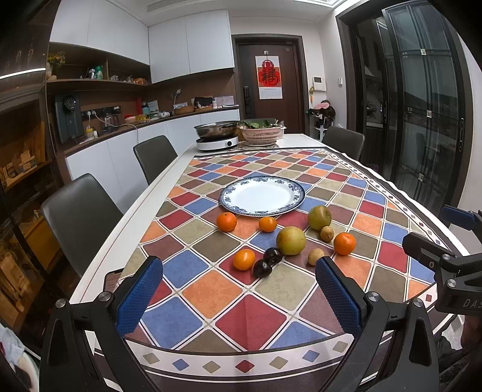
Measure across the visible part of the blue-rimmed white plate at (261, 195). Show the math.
Real size ≈ 21.5 cm
Edges: (219, 198), (304, 193)
Size in pixels = √((304 - 219)² + (198 - 193)²) = 85 px
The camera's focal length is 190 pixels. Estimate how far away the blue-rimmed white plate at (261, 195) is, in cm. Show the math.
Depth = focal length · real size / size in pixels = 190 · 21.5 / 85 = 48.1 cm
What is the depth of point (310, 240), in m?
0.320
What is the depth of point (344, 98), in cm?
163.6
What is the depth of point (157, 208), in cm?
48.4
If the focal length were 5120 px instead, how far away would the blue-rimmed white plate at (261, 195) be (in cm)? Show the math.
Depth = focal length · real size / size in pixels = 5120 · 21.5 / 85 = 1295.1 cm
